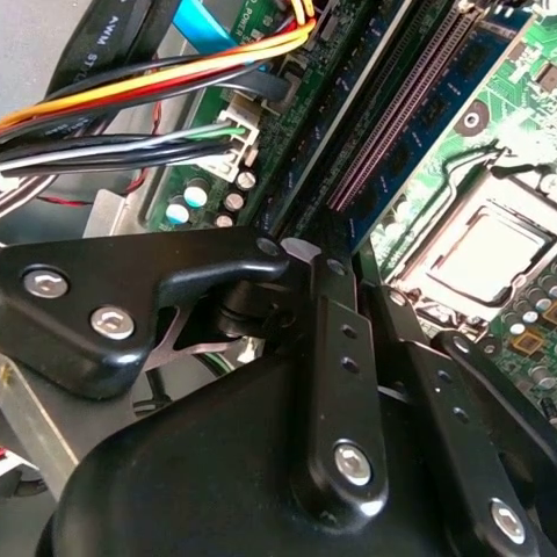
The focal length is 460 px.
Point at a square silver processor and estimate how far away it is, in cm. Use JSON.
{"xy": [503, 232], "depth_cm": 16.9}
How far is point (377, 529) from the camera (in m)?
0.067
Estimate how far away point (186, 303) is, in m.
0.099
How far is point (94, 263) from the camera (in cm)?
8.4
